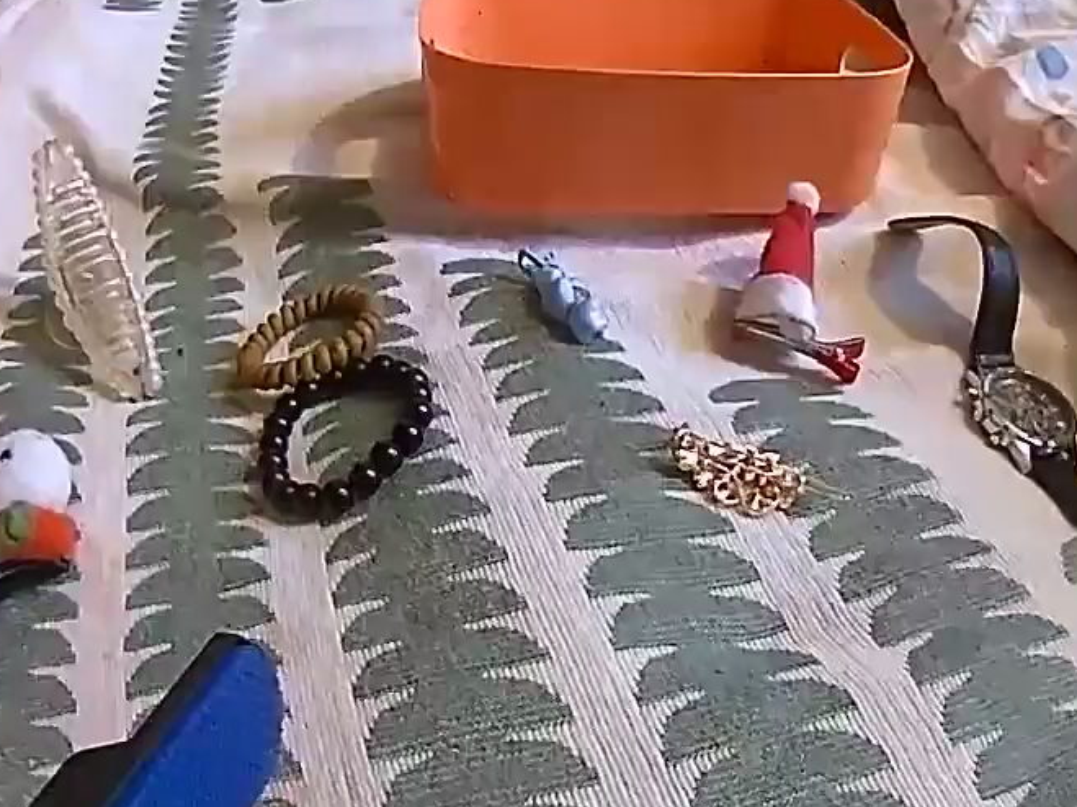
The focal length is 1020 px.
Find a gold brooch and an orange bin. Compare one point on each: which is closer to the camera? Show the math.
Gold brooch: at (742, 468), depth ≈ 29.2 cm
Orange bin: at (652, 97), depth ≈ 36.5 cm
Compare the depths: 29.2 < 36.5
Answer: gold brooch
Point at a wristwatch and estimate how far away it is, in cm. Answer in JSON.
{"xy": [1036, 407], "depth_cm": 34.0}
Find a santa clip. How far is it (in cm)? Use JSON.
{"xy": [791, 285], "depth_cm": 34.3}
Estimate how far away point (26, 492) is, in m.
0.25
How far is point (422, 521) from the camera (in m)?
0.27
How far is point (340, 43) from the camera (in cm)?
56.7
